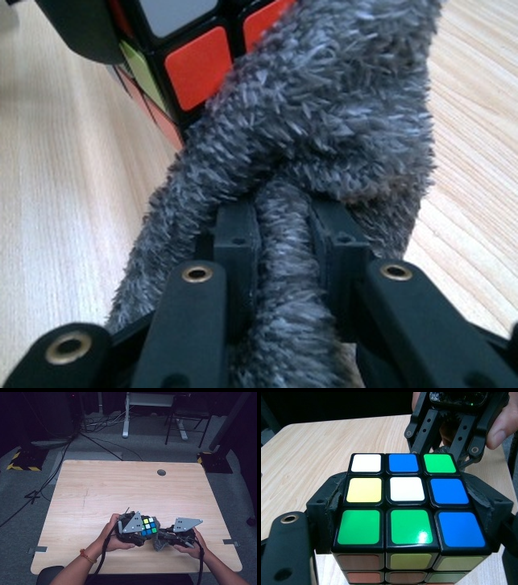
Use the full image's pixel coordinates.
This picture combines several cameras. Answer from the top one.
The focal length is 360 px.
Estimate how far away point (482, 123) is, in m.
0.264
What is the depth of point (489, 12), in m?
0.376
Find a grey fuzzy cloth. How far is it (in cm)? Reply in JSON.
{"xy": [310, 147], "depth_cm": 9.0}
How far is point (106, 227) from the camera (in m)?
0.198
